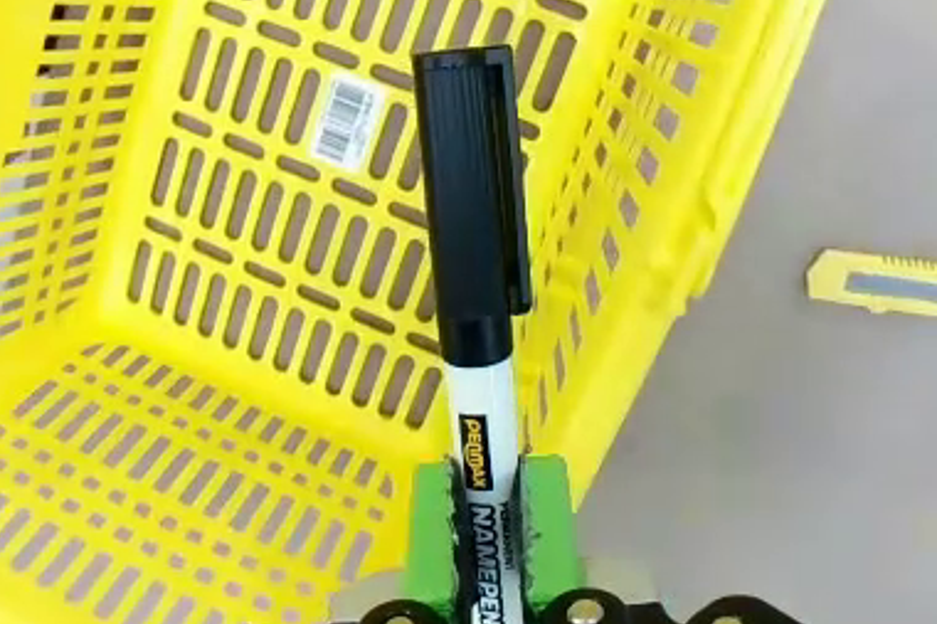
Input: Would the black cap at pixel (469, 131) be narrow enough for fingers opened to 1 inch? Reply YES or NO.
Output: YES
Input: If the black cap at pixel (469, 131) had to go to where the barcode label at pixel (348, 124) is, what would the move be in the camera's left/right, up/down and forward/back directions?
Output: left: 1.7 inches, then up: 1.4 inches, then forward: 10.0 inches
